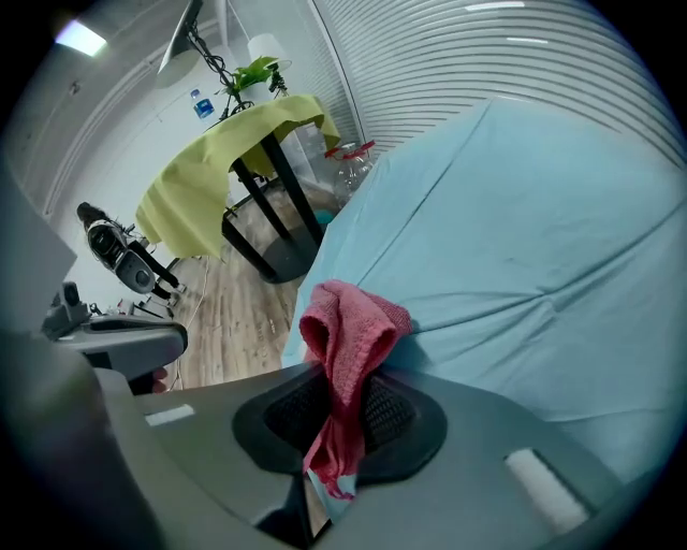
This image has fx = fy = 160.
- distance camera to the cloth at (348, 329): 8.6cm.
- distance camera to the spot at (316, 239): 102.8cm.
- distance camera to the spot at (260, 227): 162.7cm.
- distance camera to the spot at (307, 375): 7.5cm.
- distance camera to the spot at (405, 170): 18.2cm.
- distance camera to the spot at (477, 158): 10.1cm.
